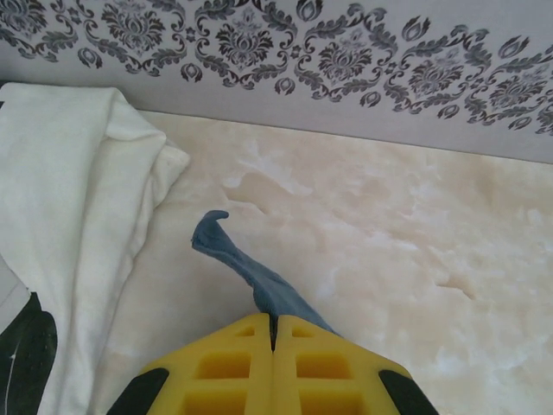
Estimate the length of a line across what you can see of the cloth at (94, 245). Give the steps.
True size ≈ 16.6 cm
Edges: (94, 88), (94, 379)
Size in pixels = 379 - 88 = 291 px
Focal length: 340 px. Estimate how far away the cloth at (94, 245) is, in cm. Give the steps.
Depth = focal length * true size / size in pixels = 340 * 16.6 / 291 = 19.4 cm
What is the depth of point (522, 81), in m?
0.213
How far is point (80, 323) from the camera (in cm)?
16.9
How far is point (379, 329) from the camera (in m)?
0.215
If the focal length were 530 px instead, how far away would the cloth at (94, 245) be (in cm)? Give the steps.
Depth = focal length * true size / size in pixels = 530 * 16.6 / 291 = 30.2 cm
